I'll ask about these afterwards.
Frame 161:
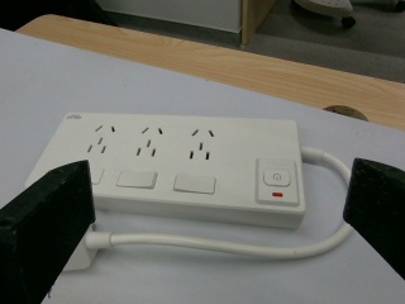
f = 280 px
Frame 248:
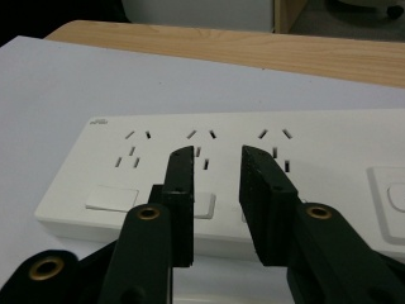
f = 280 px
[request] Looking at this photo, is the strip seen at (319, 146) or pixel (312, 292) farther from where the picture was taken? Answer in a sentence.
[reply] Depth comparison of the strip seen at (319, 146) and pixel (312, 292): the farther is the strip seen at (319, 146).
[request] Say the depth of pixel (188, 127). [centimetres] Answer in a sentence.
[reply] From the lens, pixel (188, 127) is about 17.9 centimetres away.
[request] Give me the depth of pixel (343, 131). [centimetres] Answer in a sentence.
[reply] The picture puts pixel (343, 131) at a depth of 15.4 centimetres.
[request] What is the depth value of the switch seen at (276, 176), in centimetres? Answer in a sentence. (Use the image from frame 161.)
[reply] The switch seen at (276, 176) sits 19.6 centimetres from the camera.
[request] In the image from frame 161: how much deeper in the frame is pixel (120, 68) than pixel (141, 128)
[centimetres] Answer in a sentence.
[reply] The depth gap between pixel (141, 128) and the farther pixel (120, 68) is 10.2 centimetres.
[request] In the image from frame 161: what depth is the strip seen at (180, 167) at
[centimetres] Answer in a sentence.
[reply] Seen from the camera, the strip seen at (180, 167) lies at a depth of 21.0 centimetres.
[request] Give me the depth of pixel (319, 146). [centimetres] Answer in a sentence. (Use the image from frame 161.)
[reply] Relative to the camera, pixel (319, 146) sits at a depth of 24.3 centimetres.
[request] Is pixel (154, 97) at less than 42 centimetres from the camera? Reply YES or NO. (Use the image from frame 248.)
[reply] YES
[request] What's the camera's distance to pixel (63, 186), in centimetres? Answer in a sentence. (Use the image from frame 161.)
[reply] The range from the camera to pixel (63, 186) is 7.4 centimetres.
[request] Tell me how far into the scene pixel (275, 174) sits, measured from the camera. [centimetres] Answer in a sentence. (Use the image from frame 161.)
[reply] Relative to the camera, pixel (275, 174) sits at a depth of 19.7 centimetres.
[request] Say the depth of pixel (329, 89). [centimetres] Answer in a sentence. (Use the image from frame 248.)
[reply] The camera's distance to pixel (329, 89) comes out to 21.3 centimetres.
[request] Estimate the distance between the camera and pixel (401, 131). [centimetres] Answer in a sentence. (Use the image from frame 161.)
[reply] The scene depth at pixel (401, 131) is 24.7 centimetres.
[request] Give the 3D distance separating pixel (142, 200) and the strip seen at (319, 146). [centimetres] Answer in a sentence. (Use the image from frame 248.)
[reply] Measured in 3D, the distance from pixel (142, 200) to the strip seen at (319, 146) is 10.0 centimetres.
